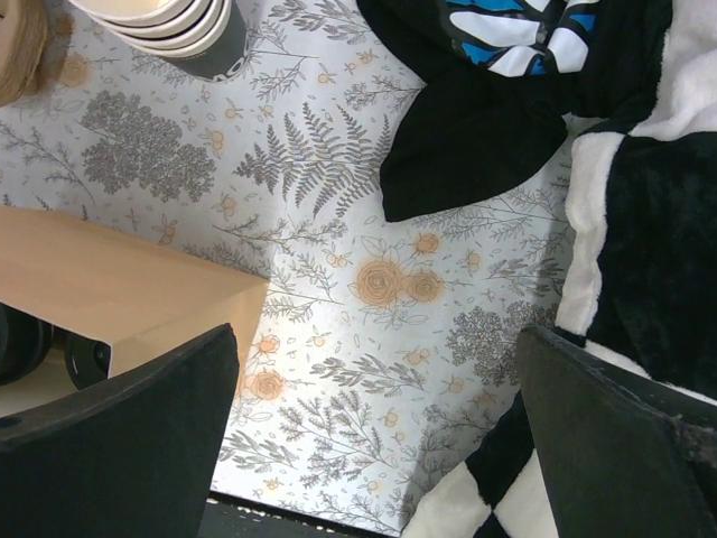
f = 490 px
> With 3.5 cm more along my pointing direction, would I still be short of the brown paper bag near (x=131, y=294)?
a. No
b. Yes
b
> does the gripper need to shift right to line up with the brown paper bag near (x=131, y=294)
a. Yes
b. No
b
